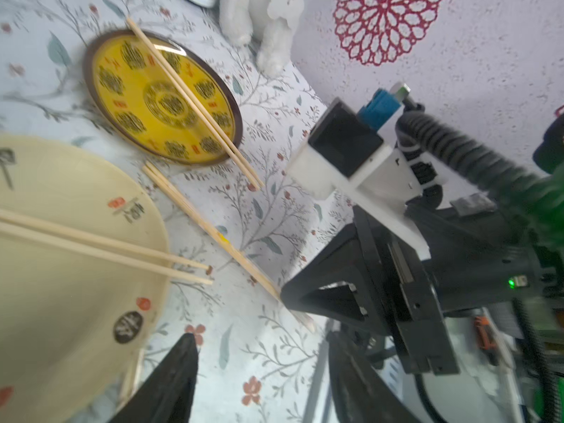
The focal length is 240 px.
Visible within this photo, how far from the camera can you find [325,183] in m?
0.131

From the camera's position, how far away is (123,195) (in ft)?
0.533

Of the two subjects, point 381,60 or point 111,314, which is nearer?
point 111,314

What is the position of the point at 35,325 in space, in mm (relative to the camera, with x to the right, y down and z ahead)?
(-130, 56, 117)

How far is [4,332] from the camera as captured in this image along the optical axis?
4.31 inches

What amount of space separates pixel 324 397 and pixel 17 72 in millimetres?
351

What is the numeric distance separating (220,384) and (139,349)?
64mm

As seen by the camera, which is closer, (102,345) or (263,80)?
(102,345)

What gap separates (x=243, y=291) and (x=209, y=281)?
43 mm

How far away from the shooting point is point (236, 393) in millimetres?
175

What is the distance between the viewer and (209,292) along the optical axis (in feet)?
0.620

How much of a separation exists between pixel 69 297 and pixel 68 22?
0.229 metres

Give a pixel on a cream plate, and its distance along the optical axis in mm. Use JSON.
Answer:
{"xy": [39, 300], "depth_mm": 122}

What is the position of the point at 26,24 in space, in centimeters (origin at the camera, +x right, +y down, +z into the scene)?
(-20.4, -14.1, 17.6)

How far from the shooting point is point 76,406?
0.115 metres

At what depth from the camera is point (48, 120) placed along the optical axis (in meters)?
0.160

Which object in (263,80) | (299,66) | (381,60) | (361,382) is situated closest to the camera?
(361,382)

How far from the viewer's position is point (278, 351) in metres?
0.210
